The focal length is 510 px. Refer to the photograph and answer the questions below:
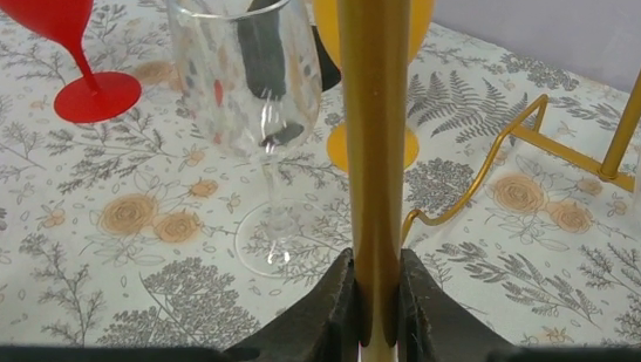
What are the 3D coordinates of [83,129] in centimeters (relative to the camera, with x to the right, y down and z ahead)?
(-19.9, -4.3, 45.7)

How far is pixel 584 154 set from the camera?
1.288 ft

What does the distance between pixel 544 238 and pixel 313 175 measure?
0.178 metres

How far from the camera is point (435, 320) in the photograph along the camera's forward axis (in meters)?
0.087

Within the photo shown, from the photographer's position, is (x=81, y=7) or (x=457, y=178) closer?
(x=457, y=178)

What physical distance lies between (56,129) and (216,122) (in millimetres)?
276

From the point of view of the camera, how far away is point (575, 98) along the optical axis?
44.5 cm

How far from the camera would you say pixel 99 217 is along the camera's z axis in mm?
385

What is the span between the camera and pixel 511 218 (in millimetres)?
354

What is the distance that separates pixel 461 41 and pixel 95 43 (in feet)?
1.247

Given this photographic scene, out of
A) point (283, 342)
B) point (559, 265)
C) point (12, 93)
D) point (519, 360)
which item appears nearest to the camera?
point (519, 360)

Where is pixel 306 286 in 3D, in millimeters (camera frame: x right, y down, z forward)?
(-8, 68, 329)

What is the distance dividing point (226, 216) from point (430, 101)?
0.686 feet

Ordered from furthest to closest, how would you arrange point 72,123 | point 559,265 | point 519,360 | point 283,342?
point 72,123 → point 559,265 → point 283,342 → point 519,360

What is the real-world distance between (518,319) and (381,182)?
250mm

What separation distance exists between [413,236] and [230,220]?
0.131 metres

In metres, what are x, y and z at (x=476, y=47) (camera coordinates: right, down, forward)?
(0.162, -0.138, 0.513)

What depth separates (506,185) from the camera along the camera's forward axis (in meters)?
0.377

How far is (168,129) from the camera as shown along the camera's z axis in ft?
1.478

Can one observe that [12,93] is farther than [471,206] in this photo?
Yes

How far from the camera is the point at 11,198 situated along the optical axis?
0.405 metres

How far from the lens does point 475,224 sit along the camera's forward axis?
35.3 cm

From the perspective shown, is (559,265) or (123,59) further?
(123,59)
